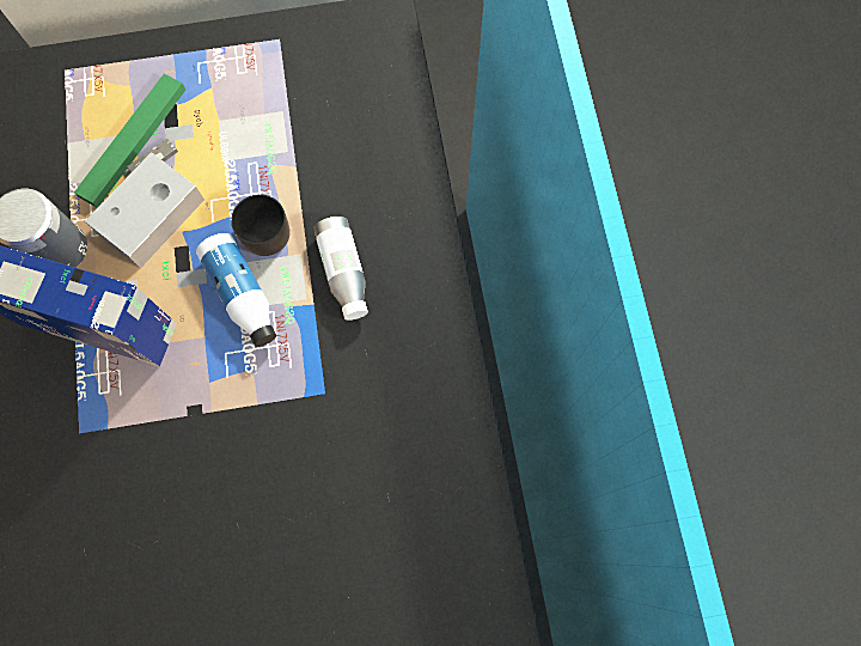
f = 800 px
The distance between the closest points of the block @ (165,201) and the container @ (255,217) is 6.3 centimetres.
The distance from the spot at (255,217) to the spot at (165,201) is 11.3 centimetres.
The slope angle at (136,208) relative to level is 0 deg.
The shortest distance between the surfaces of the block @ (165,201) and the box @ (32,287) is 5.6 centimetres.
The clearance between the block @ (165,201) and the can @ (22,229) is 1.4 centimetres.
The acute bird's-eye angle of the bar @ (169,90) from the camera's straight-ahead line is 31 deg.
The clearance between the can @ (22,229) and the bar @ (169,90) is 3.5 centimetres.
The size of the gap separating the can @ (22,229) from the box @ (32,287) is 1.3 centimetres.
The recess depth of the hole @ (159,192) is 1.4 centimetres.
